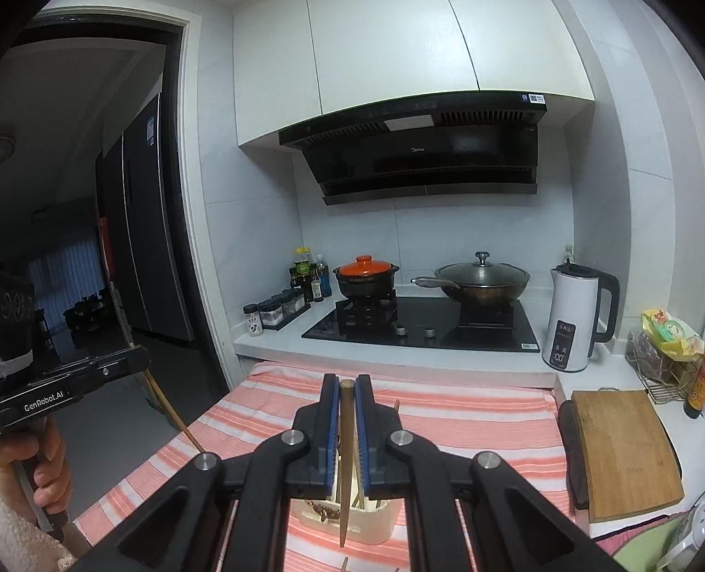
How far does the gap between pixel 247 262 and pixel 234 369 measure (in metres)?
0.41

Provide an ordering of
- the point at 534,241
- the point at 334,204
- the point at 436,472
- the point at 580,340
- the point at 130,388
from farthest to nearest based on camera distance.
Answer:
the point at 130,388 → the point at 334,204 → the point at 534,241 → the point at 580,340 → the point at 436,472

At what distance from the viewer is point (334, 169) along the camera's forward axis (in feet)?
3.45

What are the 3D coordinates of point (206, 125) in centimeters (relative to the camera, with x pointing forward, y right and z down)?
(78.5, -50.7, -58.1)

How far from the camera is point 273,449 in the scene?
0.219 feet

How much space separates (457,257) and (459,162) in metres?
0.41

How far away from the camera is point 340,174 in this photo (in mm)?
1063

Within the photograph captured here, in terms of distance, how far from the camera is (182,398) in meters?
1.18

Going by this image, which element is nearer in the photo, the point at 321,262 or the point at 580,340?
the point at 580,340

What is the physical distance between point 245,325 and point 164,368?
66.5 centimetres

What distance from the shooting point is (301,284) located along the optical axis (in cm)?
126.3

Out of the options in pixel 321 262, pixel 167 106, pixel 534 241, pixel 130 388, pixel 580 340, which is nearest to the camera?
pixel 580 340

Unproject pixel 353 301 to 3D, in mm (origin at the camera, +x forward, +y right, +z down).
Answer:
(1026, 3, 57)

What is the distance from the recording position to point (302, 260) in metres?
1.29

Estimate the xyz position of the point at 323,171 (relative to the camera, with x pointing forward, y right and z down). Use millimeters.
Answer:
(1067, -113, -463)

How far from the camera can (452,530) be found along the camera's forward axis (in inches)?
1.59

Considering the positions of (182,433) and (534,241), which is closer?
(182,433)

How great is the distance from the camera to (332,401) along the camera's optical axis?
0.09 meters

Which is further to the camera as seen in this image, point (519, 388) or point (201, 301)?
point (201, 301)

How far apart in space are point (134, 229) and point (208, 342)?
679mm

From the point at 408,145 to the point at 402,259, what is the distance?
501mm

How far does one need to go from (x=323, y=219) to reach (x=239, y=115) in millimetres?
628

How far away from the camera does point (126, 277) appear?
3.776 feet
